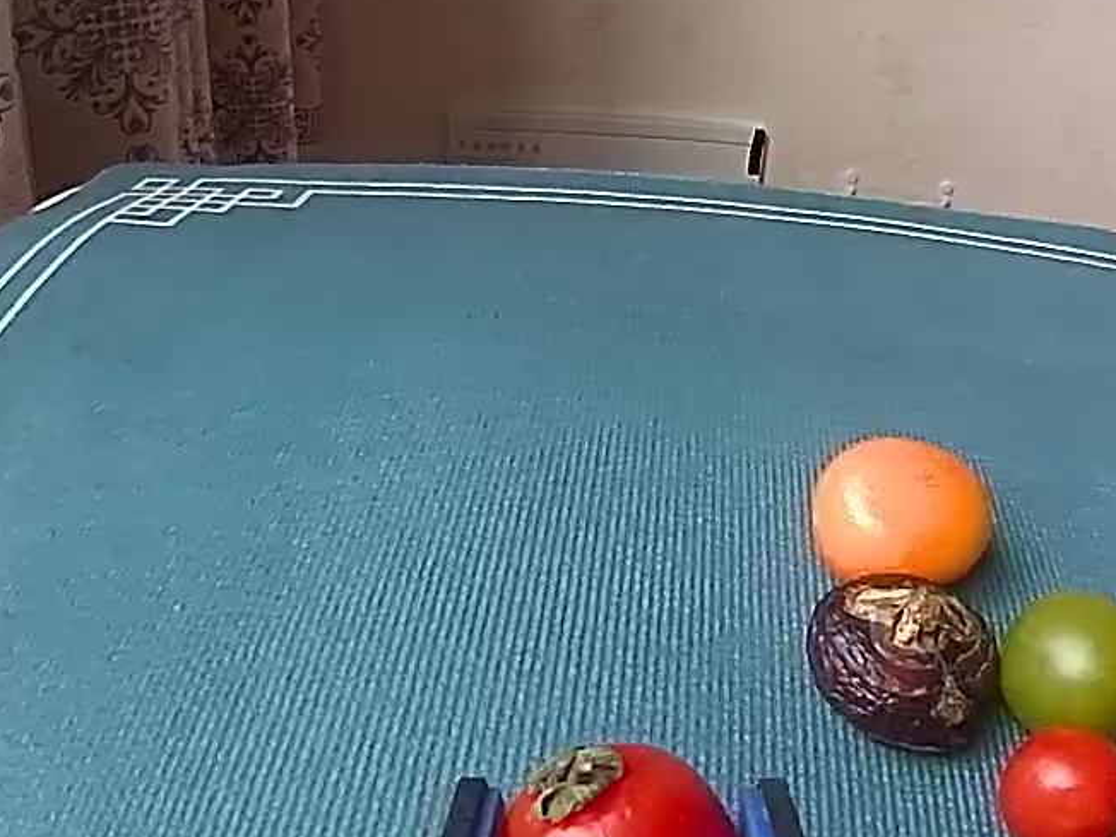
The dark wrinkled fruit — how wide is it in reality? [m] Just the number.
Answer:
0.041
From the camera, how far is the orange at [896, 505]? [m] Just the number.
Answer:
0.228
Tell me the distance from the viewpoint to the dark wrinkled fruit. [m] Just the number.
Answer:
0.205
